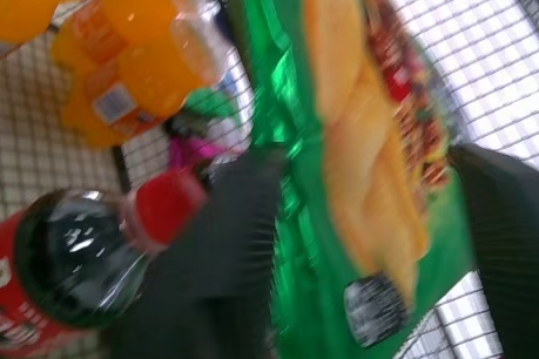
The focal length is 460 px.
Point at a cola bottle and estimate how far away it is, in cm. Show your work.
Position in the image: (51, 275)
Opposite edges: (35, 202), (94, 329)
Span in pixels = √((94 - 35)² + (329 - 202)²) = 140 px
Physical span ≈ 5.7 cm
Distance = focal length · physical span / span in pixels = 460 · 5.7 / 140 = 18.7 cm
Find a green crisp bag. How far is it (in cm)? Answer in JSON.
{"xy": [375, 245], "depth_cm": 11.7}
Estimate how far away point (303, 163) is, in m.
0.107
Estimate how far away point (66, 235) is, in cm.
18.0
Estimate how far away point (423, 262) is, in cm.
14.1
